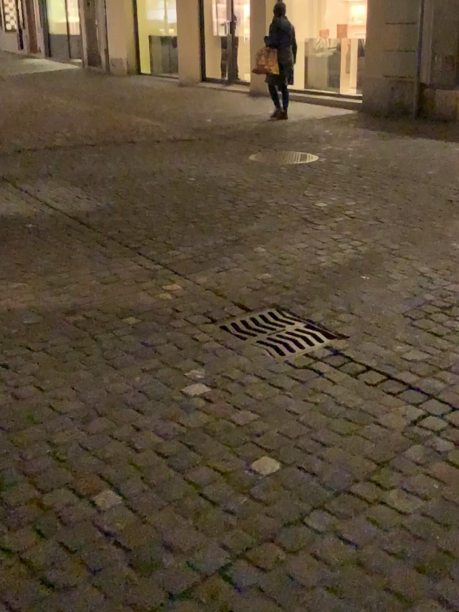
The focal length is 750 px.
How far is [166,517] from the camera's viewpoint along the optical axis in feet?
6.92

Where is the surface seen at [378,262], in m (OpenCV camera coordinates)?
(0.85, -0.24, 4.19)

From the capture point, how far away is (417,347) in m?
3.16

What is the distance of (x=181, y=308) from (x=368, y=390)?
117cm

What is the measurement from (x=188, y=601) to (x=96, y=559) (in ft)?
0.93

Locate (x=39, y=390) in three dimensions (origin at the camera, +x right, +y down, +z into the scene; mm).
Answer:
(-704, 310, 2855)

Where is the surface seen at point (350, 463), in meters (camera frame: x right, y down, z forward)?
(0.38, 0.49, 2.35)

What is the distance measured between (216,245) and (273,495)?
255 cm

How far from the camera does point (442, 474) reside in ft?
7.49

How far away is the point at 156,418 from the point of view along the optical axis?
8.69ft

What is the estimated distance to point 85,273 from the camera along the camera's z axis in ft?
13.5

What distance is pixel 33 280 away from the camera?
4015 millimetres

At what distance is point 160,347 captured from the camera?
3231 mm

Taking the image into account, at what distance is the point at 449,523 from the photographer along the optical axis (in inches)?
80.9

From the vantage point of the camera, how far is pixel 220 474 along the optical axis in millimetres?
2308
